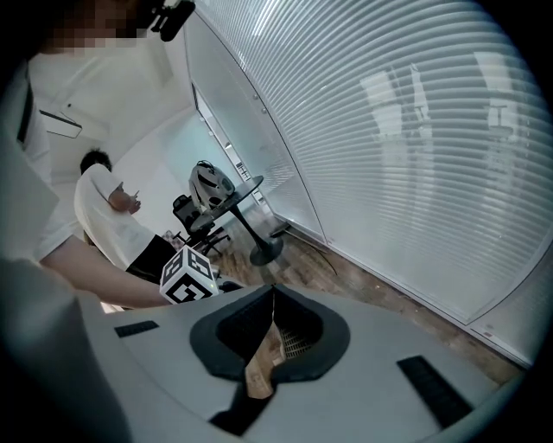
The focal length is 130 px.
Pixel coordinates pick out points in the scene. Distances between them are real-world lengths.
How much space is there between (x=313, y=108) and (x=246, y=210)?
2.586 m

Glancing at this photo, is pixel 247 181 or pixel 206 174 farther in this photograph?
pixel 247 181

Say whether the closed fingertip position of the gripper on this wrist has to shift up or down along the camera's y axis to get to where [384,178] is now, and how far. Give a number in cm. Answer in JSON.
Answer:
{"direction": "up", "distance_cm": 20.2}

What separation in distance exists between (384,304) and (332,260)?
493mm

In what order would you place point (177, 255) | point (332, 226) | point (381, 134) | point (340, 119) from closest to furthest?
1. point (177, 255)
2. point (381, 134)
3. point (340, 119)
4. point (332, 226)

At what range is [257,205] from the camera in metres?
2.809

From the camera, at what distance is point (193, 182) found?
3.378ft

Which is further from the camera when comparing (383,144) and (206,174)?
(206,174)

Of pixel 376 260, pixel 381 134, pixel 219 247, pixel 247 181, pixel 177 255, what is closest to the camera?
pixel 177 255

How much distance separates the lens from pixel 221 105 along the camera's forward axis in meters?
0.997

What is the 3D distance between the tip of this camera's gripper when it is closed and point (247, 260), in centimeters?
151.5

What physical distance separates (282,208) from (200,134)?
7.129 ft

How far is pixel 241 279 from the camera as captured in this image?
4.256ft

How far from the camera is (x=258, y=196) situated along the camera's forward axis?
9.233 feet

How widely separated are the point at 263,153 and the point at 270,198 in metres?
0.725

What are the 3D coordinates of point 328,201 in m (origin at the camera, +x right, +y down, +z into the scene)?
(0.309, -0.111, 0.746)

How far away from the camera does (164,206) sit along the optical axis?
2.069m

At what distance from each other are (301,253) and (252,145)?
1.084m

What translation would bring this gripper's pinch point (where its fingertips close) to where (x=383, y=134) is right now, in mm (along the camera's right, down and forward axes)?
(337, -317, 189)

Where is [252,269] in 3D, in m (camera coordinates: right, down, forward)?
(-0.261, 0.535, 1.338)

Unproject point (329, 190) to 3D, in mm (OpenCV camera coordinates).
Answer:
(292, -160, 687)

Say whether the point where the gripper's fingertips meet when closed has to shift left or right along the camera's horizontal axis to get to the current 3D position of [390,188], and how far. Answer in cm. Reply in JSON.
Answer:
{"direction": "right", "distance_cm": 42.2}

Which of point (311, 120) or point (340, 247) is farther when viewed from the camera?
point (340, 247)

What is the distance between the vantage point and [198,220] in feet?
3.656

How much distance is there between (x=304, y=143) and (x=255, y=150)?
644 millimetres

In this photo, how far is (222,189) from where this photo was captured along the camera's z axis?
1.077 meters

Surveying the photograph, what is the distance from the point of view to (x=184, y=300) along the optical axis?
0.498ft
